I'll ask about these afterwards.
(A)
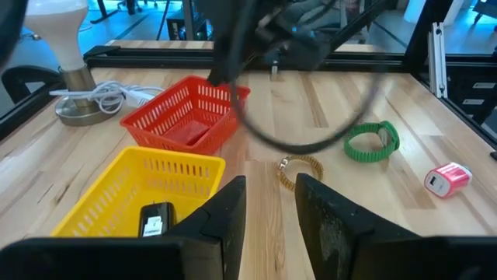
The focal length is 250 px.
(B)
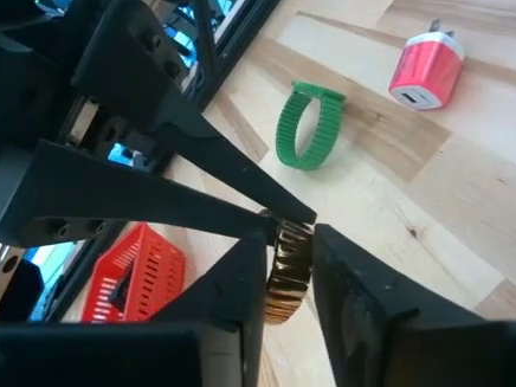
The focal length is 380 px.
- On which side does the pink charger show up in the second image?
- right
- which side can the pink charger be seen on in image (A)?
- right
